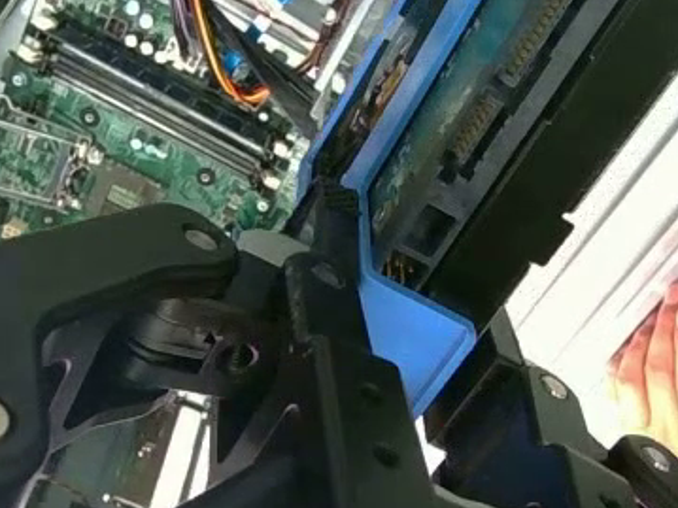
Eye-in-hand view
From where the picture was taken, the spot at pixel x=229, y=125 is about 0.44 m away.
Between the spot at pixel x=136, y=84 and the spot at pixel x=495, y=193, the one that lies farther from the camera is the spot at pixel x=136, y=84.
Looking through the camera, the spot at pixel x=359, y=182 is about 0.15 m away.
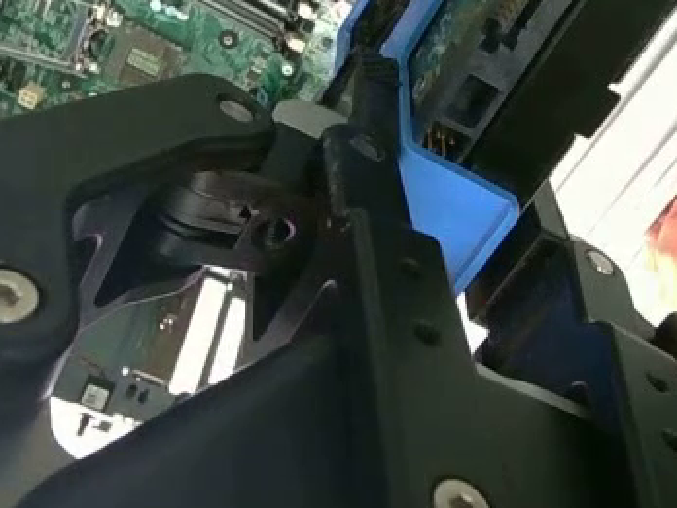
From where the picture was taken, the spot at pixel x=275, y=174 is about 0.12 m away.
Between the spot at pixel x=178, y=176 and the spot at pixel x=59, y=322, the one that lies farther from the camera is the spot at pixel x=178, y=176.
Looking through the camera, the spot at pixel x=648, y=18 is about 0.11 m away.
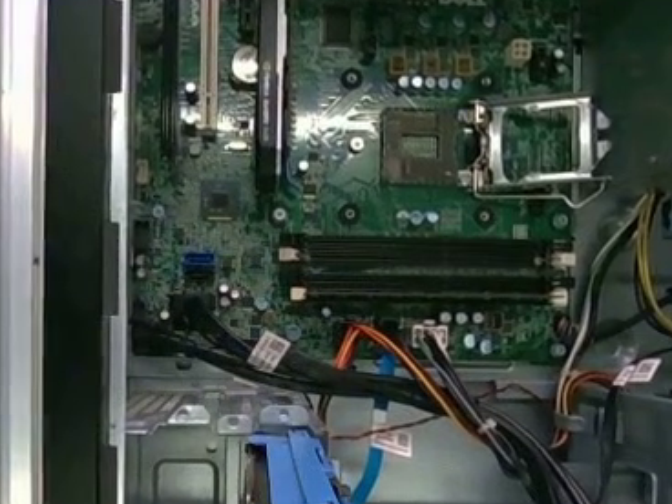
From where the picture was taken, the spot at pixel x=492, y=269 is about 0.41 m away.
Between the spot at pixel x=63, y=419 and the spot at pixel x=386, y=355, the one that lies farther from the camera is the spot at pixel x=386, y=355.
Looking through the camera, the spot at pixel x=546, y=55 is about 0.43 m away.
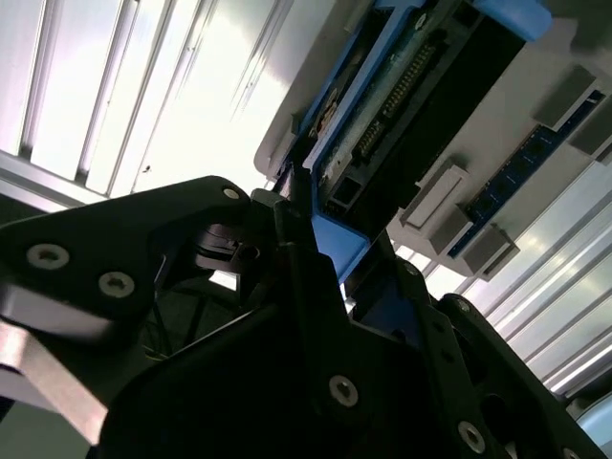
From where the picture was taken, the spot at pixel x=76, y=348 is about 0.06 m away.
Between the spot at pixel x=603, y=254 and the spot at pixel x=399, y=176, the one that lies farther from the camera is the spot at pixel x=603, y=254.
Looking through the camera, the spot at pixel x=154, y=14 is about 0.23 m away.
